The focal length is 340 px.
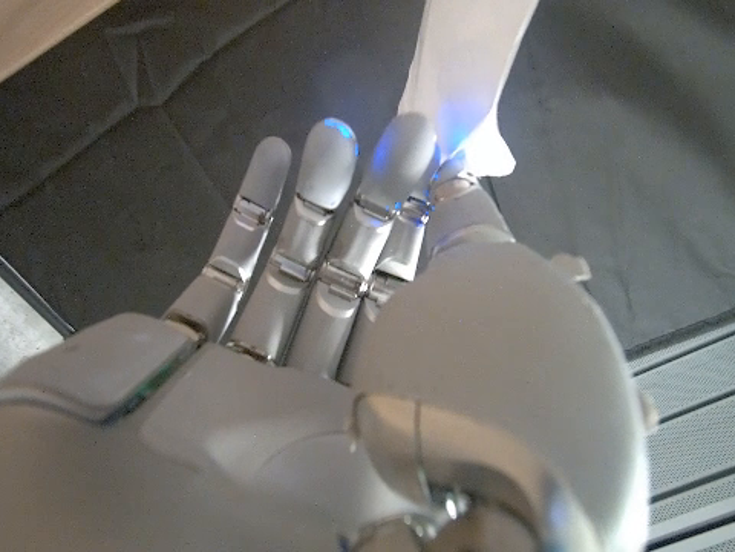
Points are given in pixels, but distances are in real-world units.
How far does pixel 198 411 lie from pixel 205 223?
1.734 feet

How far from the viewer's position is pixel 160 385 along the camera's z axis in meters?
0.060

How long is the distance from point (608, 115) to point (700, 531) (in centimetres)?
138.4

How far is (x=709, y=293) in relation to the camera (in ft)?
2.240

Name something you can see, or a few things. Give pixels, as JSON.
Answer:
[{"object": "label", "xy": [472, 62]}]

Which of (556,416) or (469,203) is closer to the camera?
(556,416)

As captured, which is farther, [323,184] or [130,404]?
[323,184]

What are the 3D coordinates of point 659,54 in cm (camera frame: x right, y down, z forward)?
(40.6, -28.6, 53.0)

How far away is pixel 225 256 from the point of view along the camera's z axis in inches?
4.58

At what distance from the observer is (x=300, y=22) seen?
1.480 ft

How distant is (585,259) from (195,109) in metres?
0.668

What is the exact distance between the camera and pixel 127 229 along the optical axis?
0.511m

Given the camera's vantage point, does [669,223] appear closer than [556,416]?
No

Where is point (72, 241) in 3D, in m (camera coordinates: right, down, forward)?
(-0.475, -0.051, 0.506)

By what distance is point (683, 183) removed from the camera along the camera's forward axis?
0.601 meters

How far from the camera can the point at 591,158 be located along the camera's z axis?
0.568m

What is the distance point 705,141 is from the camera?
0.580 meters
